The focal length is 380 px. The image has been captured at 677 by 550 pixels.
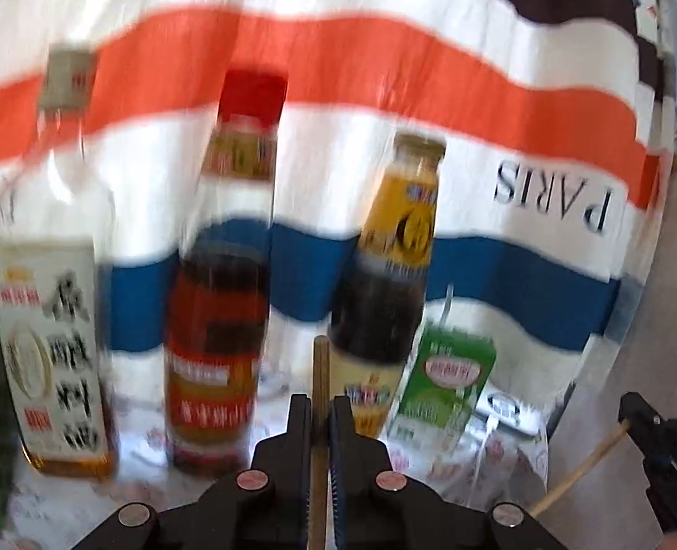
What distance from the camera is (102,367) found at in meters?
0.179

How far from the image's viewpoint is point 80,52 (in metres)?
0.126

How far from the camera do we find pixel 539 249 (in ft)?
0.912

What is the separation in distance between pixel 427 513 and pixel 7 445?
24.5cm

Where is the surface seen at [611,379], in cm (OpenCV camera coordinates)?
(29.8, 10.4, 32.2)

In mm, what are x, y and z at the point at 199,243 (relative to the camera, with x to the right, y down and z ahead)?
(-74, -17, 192)

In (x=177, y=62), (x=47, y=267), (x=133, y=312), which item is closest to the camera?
(x=47, y=267)

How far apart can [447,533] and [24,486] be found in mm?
253

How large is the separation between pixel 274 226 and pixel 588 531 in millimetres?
467

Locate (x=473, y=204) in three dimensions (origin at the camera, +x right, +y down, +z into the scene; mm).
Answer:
(112, -60, 298)

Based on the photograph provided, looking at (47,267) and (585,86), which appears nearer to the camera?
(47,267)

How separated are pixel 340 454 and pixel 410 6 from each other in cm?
24.1

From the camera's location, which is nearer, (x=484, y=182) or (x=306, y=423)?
(x=306, y=423)

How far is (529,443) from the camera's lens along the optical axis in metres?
0.353

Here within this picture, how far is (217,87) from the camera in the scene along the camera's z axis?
7.22 inches

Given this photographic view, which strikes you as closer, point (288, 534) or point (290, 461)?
point (288, 534)

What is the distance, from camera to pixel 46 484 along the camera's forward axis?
16.1 centimetres

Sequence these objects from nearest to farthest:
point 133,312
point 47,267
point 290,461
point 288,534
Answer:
point 288,534 → point 290,461 → point 47,267 → point 133,312

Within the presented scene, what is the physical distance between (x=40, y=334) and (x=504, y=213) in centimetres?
34.9

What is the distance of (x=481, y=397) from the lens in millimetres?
390

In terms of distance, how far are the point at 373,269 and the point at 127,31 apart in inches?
8.06

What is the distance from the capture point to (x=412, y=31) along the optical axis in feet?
0.651

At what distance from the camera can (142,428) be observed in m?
0.238
